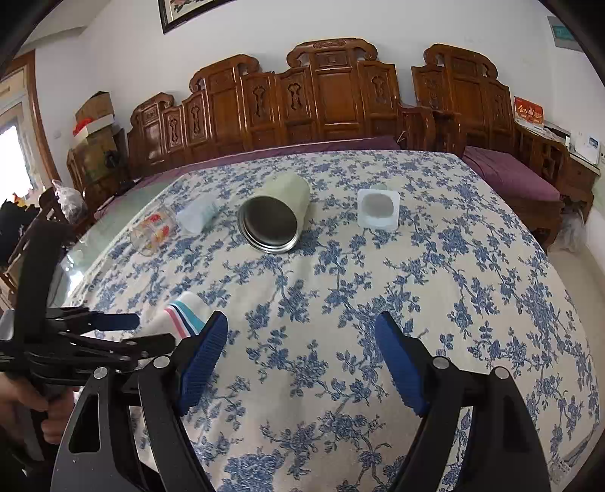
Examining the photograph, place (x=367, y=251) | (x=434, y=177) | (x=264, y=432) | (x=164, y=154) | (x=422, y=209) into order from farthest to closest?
(x=164, y=154), (x=434, y=177), (x=422, y=209), (x=367, y=251), (x=264, y=432)

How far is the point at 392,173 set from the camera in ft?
1.659

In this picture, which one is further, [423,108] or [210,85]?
[210,85]

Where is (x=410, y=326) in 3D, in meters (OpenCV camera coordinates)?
(0.115, 0.075, 0.217)

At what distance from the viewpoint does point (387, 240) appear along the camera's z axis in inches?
12.84

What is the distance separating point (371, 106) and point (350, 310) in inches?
49.87

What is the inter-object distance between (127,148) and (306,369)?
2326mm

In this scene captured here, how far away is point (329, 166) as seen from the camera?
1.913ft

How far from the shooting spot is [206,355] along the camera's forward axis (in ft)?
0.279

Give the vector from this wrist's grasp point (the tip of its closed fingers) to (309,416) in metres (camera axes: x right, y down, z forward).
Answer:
(0.006, 0.104, 0.038)

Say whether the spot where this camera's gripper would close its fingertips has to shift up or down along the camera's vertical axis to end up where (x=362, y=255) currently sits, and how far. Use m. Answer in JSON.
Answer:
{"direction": "up", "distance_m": 0.036}

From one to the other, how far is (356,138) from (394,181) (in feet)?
2.881

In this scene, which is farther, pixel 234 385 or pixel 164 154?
pixel 164 154

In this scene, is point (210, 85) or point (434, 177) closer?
point (434, 177)

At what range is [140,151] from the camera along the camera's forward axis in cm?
150.3

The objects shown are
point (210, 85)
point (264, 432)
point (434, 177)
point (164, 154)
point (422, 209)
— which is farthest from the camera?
point (164, 154)

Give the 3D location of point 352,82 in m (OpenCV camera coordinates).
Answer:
(0.292, -0.980, 1.032)

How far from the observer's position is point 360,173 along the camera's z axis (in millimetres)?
522

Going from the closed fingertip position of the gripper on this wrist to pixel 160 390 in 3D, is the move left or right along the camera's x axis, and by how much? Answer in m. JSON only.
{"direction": "left", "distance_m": 0.046}

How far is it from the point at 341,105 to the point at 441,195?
102.0 centimetres

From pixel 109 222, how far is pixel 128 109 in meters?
1.575

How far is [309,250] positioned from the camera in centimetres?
33.6

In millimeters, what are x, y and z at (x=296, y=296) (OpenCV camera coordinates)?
(-6, 49, 275)

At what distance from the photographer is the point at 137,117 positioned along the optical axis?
1.343 meters

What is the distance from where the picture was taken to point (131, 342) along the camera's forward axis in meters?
0.134

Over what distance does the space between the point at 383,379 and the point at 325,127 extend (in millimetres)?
1320

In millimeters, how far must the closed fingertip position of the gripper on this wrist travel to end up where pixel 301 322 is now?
124
